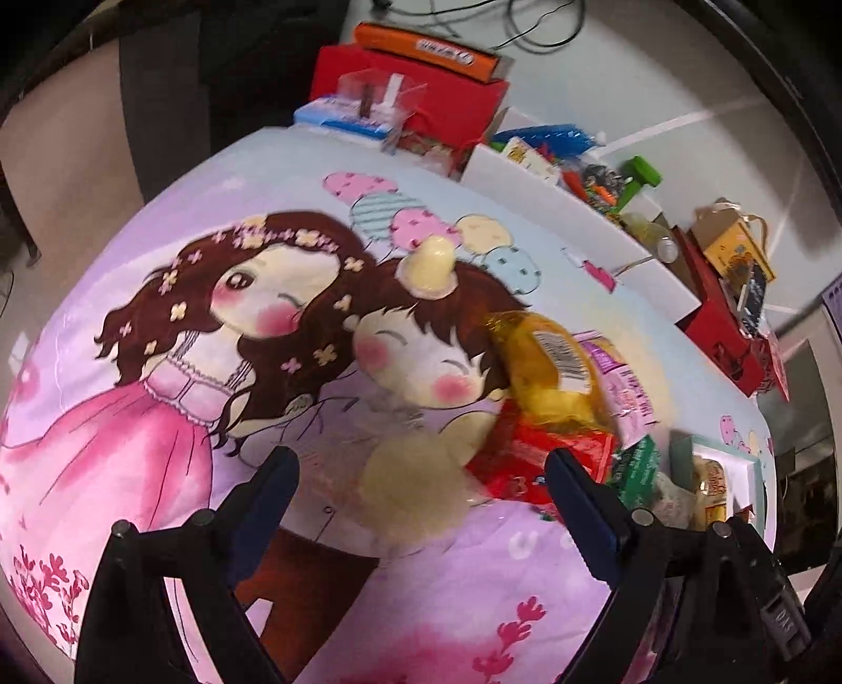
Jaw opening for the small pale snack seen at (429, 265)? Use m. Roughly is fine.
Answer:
~0.05m
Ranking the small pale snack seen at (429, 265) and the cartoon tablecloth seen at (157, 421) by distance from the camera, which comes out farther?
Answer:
The small pale snack
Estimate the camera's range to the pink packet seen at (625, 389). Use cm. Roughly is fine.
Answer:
~21cm
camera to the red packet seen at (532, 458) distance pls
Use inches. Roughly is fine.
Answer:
~7in
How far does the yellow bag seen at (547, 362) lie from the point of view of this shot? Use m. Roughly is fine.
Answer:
~0.18m
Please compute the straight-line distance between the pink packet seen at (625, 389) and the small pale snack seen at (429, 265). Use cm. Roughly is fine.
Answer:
~18cm
